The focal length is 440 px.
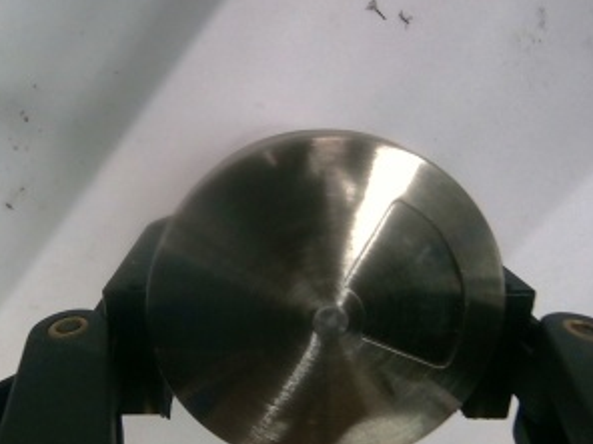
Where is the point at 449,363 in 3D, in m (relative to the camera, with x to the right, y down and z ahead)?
(0.025, 0.023, 0.075)

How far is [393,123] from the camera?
17.5 cm

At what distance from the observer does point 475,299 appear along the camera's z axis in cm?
7.4

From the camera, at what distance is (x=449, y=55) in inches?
6.76

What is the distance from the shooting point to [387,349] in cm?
7.3

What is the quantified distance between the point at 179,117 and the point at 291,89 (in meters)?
0.045

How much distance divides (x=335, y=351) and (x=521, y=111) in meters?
0.151

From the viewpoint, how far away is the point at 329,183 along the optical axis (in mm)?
70

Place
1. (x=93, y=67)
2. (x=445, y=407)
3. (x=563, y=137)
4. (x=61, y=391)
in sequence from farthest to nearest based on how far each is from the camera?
(x=563, y=137), (x=93, y=67), (x=445, y=407), (x=61, y=391)

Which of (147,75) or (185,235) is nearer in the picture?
(185,235)

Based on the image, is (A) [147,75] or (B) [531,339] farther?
(A) [147,75]

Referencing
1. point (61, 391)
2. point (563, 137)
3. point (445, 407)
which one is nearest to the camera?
point (61, 391)

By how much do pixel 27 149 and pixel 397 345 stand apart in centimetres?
15.9

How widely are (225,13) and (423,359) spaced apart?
14.0 centimetres

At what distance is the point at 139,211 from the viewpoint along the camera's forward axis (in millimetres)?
171

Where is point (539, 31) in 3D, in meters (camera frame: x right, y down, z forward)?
(0.092, -0.073, 0.174)

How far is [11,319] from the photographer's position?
0.175 m

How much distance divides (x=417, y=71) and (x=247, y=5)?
0.070m

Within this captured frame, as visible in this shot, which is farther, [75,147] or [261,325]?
[75,147]

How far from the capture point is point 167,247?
0.070 metres

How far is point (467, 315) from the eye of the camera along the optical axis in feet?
0.244

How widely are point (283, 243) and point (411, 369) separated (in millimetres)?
30

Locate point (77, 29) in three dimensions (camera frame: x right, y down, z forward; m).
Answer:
(-0.082, -0.073, 0.153)
